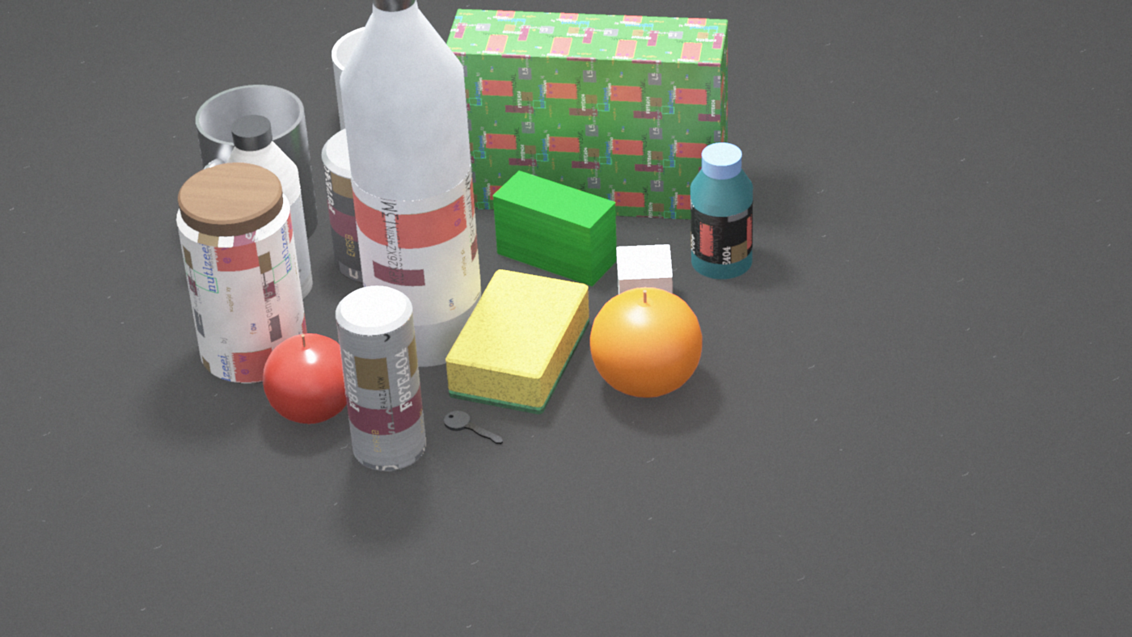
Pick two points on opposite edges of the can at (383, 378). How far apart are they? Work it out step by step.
Physical size ≈ 5.1 cm
Edge pixels: (345, 383), (418, 374)
Apparent size = sqrt((418 - 345)^2 + (383 - 374)^2) = 74 px
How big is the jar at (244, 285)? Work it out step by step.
Physical size ≈ 16.7 cm
Edge pixels: (224, 163), (261, 382)
Apparent size = sqrt((261 - 224)^2 + (382 - 163)^2) = 222 px
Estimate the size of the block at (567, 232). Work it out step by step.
Physical size ≈ 10.1 cm
Edge pixels: (494, 208), (616, 248)
Apparent size = sqrt((616 - 494)^2 + (248 - 208)^2) = 128 px
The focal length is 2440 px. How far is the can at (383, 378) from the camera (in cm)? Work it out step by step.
Depth = focal length * physical size / apparent size = 2440 * 5.1 / 74 = 168.2 cm
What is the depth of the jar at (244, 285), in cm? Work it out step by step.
Depth = focal length * physical size / apparent size = 2440 * 16.7 / 222 = 183.5 cm
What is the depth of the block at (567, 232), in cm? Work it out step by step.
Depth = focal length * physical size / apparent size = 2440 * 10.1 / 128 = 192.5 cm
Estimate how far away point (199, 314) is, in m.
1.806
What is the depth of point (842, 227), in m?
1.959
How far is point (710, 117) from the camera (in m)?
1.910
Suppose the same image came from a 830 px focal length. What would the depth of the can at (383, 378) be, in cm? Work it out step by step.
Depth = focal length * physical size / apparent size = 830 * 5.1 / 74 = 57.2 cm
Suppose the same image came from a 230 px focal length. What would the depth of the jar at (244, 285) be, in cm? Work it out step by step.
Depth = focal length * physical size / apparent size = 230 * 16.7 / 222 = 17.3 cm
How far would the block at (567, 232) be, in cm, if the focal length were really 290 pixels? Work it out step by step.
Depth = focal length * physical size / apparent size = 290 * 10.1 / 128 = 22.9 cm
